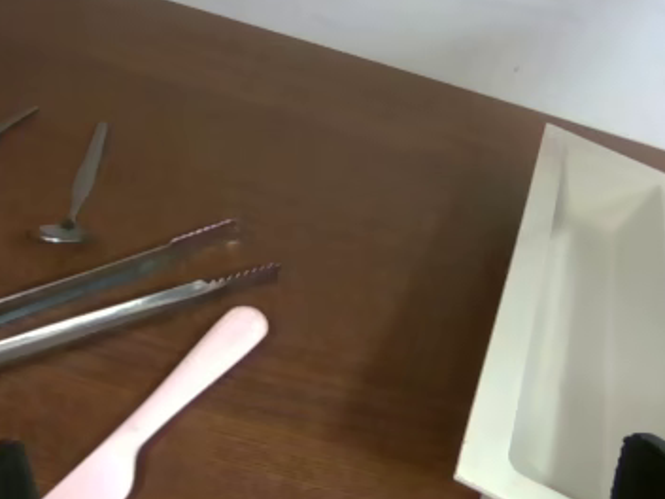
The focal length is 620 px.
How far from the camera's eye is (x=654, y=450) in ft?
0.28

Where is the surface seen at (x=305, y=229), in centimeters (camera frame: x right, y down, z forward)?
(-1.7, -1.2, 37.7)

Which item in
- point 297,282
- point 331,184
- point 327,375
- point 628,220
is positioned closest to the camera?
point 327,375

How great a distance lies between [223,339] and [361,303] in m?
0.09

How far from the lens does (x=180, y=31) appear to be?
53.7cm

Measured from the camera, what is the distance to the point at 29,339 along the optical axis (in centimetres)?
26.9

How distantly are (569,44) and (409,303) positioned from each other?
353mm

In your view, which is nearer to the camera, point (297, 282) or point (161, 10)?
point (297, 282)

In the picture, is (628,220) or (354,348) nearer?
(354,348)

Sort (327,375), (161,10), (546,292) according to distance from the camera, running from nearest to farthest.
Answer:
(327,375) → (546,292) → (161,10)

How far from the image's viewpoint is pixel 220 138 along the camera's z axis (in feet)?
1.40

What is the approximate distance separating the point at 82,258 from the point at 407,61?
39.2 cm

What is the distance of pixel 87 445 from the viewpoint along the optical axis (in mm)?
241

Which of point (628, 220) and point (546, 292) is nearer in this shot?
point (546, 292)

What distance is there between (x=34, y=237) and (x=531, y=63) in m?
0.47

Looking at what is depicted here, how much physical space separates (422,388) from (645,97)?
1.428ft

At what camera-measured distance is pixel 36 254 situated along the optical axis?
308mm

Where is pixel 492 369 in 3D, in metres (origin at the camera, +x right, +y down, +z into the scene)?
(0.068, 0.051, 0.260)

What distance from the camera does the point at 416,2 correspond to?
0.56m

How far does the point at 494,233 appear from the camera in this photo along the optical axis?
42.7cm

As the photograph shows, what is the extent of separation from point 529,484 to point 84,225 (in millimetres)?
253

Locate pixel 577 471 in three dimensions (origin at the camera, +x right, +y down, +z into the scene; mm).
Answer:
(117, 107, 293)

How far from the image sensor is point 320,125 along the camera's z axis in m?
0.47
